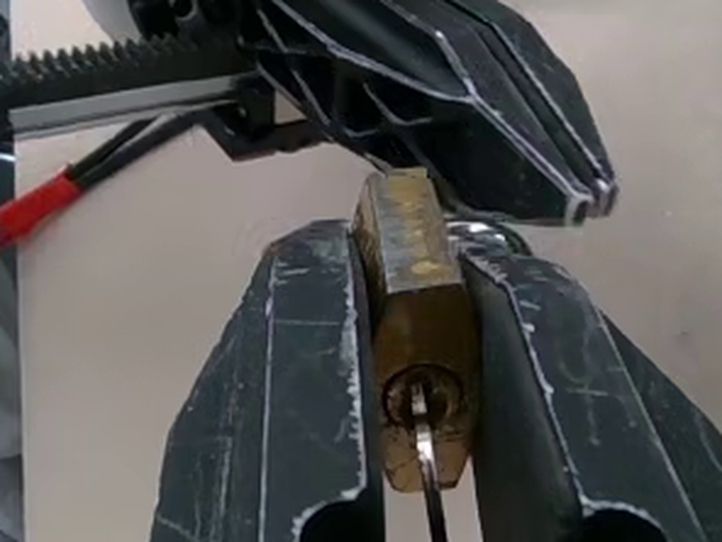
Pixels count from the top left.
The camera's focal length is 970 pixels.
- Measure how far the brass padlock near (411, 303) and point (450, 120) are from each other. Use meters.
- 0.050 meters
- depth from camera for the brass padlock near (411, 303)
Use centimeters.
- 8.5 centimeters
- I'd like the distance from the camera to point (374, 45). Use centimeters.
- 13.7 centimeters
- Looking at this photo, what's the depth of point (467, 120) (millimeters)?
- 126 millimeters
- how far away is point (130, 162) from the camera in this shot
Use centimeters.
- 34.8 centimeters
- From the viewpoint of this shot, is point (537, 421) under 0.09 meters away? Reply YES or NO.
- YES
